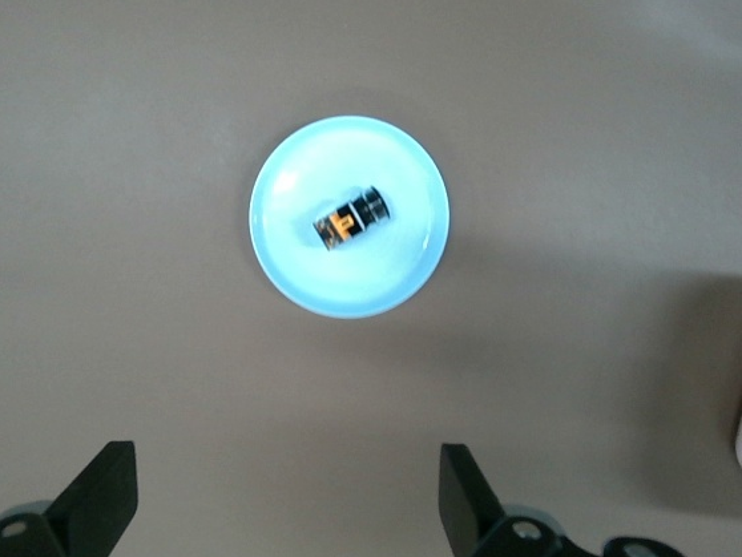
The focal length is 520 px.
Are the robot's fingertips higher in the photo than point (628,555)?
Yes
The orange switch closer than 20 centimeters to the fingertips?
No
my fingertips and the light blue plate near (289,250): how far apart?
34.5 centimeters
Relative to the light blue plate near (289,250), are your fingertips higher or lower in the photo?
Lower
